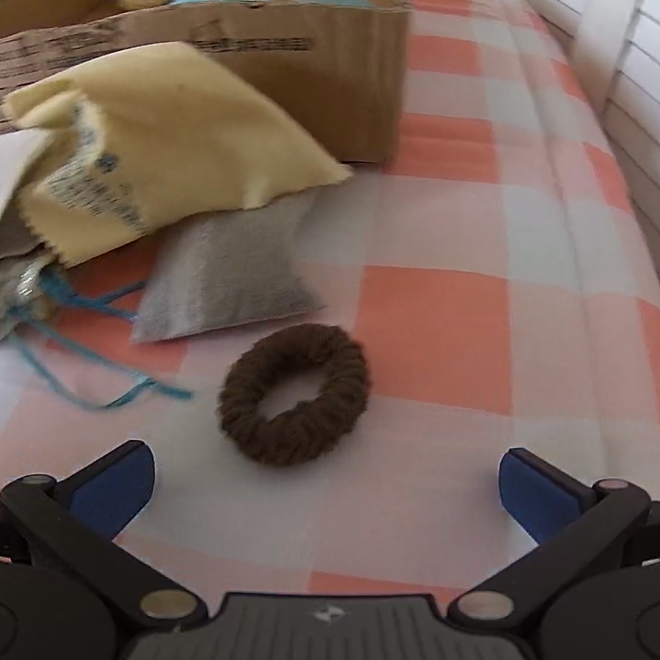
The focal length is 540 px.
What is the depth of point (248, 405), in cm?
15.5
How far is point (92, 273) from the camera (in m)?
0.20
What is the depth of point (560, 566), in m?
0.06
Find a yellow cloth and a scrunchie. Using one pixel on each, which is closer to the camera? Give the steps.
Yellow cloth: at (160, 137), depth ≈ 16.9 cm
Scrunchie: at (309, 430), depth ≈ 14.7 cm
Compare the depths: 14.7 < 16.9
Closer: scrunchie
